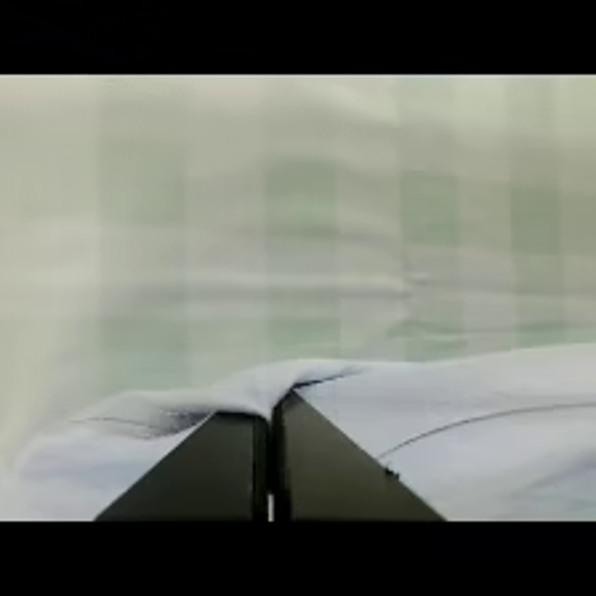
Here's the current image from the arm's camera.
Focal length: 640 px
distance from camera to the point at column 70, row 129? 26.5 cm
